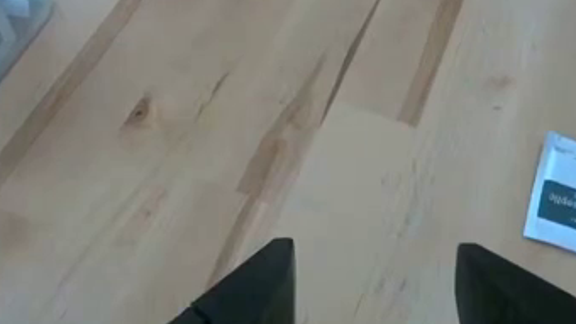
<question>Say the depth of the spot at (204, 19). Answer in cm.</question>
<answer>30.0 cm from the camera.</answer>
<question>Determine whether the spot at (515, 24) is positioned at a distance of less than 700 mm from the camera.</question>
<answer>yes</answer>
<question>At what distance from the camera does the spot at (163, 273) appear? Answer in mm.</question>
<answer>I'd say 231 mm.</answer>
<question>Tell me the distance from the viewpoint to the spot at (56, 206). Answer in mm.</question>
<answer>The spot at (56, 206) sits about 248 mm away.</answer>
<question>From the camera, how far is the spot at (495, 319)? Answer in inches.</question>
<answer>I'd say 3.3 in.</answer>
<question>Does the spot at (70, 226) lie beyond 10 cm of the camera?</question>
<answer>yes</answer>
